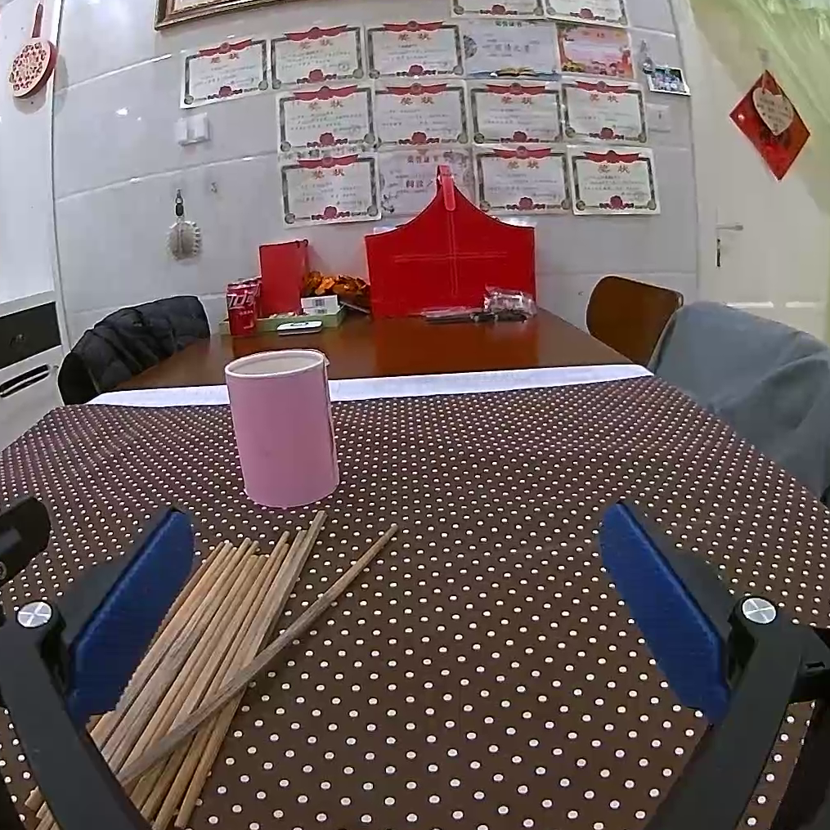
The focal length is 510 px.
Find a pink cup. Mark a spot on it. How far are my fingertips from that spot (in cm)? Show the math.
Where the fingertips would meet: pixel (402, 502), depth ≈ 12.9 cm
Pink cup: pixel (277, 389), depth ≈ 35.6 cm
Forward = object depth - fingertip depth = 35.6 - 12.9 = 22.7 cm
Right of the fingertips ≈ -8.8 cm
Down from the fingertips ≈ -1.8 cm
Straight-line distance = √(forward² + right² + down²) = √(22.7² + (-8.8)² + (-1.8)²) = 24.4 cm
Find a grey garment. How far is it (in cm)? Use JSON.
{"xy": [768, 379], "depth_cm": 47.4}
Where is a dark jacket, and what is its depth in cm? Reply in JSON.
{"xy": [132, 338], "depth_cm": 94.6}
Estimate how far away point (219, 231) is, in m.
1.36
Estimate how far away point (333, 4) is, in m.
1.19
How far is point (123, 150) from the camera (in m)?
1.30
